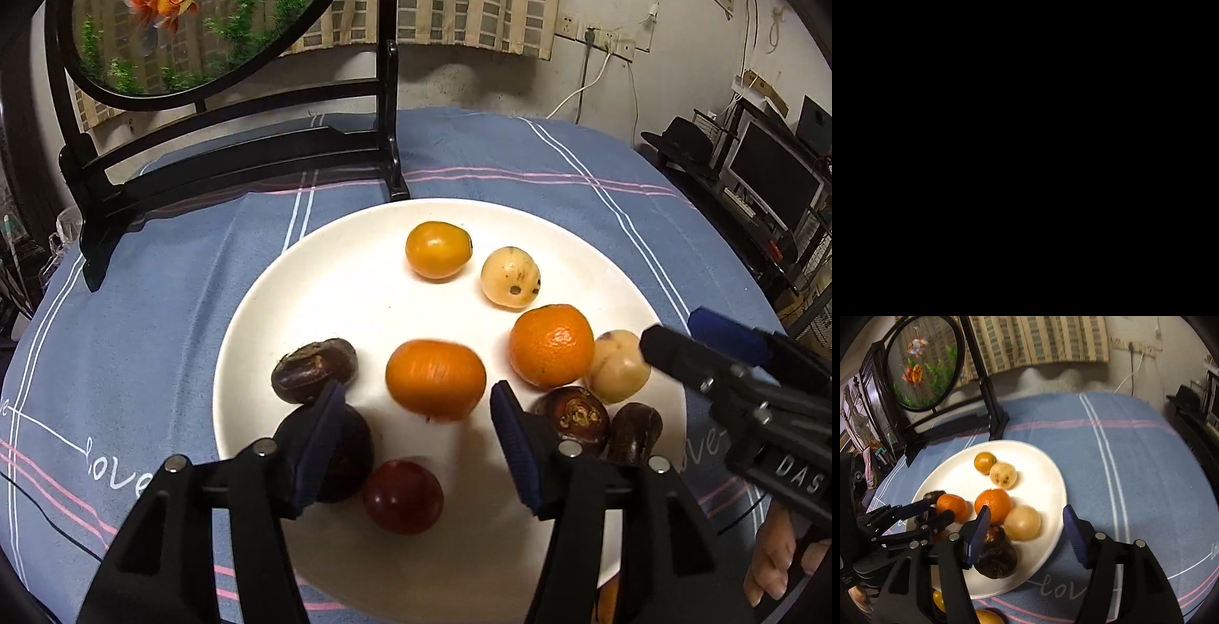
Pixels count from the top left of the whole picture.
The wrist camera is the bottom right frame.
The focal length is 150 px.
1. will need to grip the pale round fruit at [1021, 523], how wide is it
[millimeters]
Roughly 41 mm.
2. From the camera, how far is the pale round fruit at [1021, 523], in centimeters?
Roughly 14.1 cm.
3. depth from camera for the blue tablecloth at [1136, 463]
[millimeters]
Roughly 179 mm.
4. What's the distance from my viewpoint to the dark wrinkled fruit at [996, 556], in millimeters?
Roughly 111 mm.
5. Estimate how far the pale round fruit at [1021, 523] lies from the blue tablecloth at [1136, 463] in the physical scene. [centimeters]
Roughly 18.8 cm.
